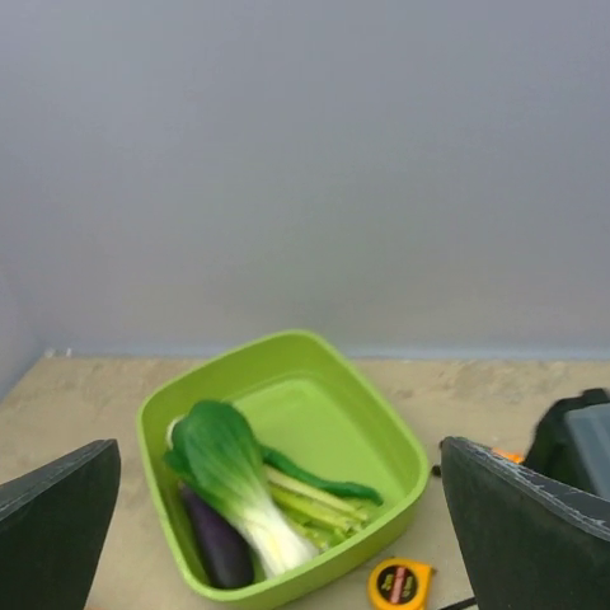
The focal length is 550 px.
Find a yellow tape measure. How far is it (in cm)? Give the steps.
Pixel: (399, 578)
Edges: (369, 583), (428, 583)
Span in pixels = 428 − 369 = 59 px
Actual span ≈ 5.7 cm
Distance = focal length × actual span / span in pixels = 550 × 5.7 / 59 = 53.1 cm
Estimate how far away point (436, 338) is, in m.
0.81
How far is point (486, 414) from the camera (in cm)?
69.8
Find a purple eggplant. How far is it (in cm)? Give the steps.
Pixel: (224, 549)
Edges: (195, 541), (234, 528)
Span in pixels = √((234 − 195)² + (541 − 528)²) = 41 px
Actual span ≈ 4.3 cm
Distance = focal length × actual span / span in pixels = 550 × 4.3 / 41 = 57.7 cm
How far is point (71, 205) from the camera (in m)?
0.85
